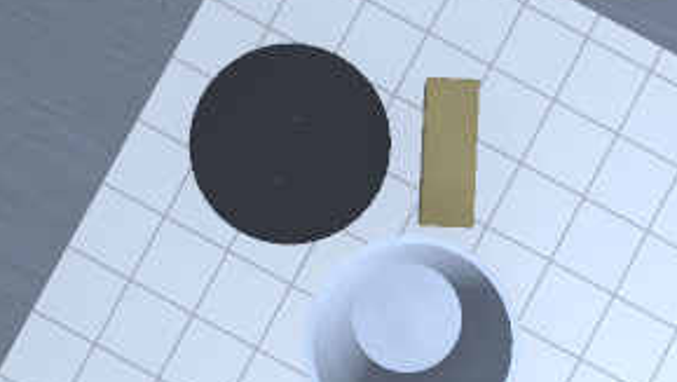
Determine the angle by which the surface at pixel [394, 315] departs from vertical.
90°
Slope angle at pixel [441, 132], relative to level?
0°
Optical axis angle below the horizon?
87°
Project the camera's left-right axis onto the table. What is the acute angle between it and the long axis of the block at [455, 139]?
87°
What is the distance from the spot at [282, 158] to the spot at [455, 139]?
8.0 cm
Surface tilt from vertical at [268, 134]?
90°
